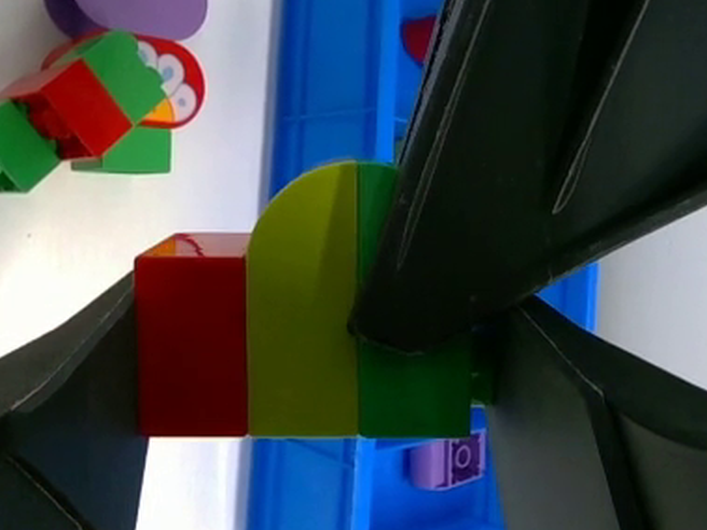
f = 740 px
To reach the yellow-green lego brick @ x=303, y=252, which is stationary, would the red lego brick @ x=66, y=103 move closer to the camera or farther from the camera?
closer
Compared with the red lego brick @ x=66, y=103, is the yellow-green lego brick @ x=303, y=252 down or up in the picture?
down
From the viewpoint of the camera, is the red lego brick @ x=66, y=103 to the right or left of the yellow-green lego brick @ x=303, y=252?
left
